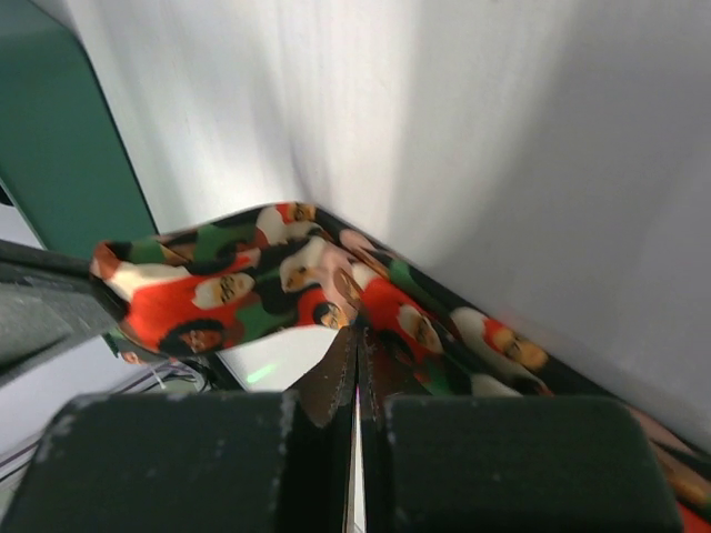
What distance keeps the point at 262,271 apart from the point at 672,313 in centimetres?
10.8

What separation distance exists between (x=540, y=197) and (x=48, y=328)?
13.6cm

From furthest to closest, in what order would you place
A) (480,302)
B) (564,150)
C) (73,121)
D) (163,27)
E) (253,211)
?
(73,121) > (163,27) > (253,211) > (480,302) > (564,150)

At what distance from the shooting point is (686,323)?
7.6cm

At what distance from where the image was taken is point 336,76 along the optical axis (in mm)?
114

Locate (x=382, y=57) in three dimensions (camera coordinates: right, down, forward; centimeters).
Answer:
(0.4, -5.1, 9.9)

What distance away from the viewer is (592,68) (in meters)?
0.067

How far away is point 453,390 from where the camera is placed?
117mm

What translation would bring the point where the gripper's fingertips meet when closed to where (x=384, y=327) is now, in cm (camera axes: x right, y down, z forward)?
(0.7, 0.0, -1.7)

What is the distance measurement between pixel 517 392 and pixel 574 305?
0.027 m

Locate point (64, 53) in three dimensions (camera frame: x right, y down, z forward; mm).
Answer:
(-202, -147, 272)

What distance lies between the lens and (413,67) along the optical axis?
9.3 cm

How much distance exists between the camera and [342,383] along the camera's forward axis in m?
0.086

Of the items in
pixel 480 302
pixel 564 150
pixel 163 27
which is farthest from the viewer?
pixel 163 27

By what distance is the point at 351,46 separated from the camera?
0.104 m

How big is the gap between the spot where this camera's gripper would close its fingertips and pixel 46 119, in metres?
0.278

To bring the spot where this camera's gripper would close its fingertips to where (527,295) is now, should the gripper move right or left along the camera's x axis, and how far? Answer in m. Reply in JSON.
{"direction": "right", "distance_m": 0.040}

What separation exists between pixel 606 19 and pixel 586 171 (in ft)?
0.080

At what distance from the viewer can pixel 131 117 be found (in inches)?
10.90

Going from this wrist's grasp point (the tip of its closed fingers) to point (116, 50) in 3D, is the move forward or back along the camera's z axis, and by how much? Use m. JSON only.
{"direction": "forward", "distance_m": 0.089}

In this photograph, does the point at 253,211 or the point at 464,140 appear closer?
the point at 464,140

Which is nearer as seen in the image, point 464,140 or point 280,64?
point 464,140

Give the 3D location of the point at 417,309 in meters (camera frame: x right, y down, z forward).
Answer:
(0.015, 0.010, 0.122)

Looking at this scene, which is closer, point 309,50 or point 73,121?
point 309,50

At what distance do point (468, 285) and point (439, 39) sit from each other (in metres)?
0.061

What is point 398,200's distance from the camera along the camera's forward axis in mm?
121

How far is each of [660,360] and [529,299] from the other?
2.9 cm
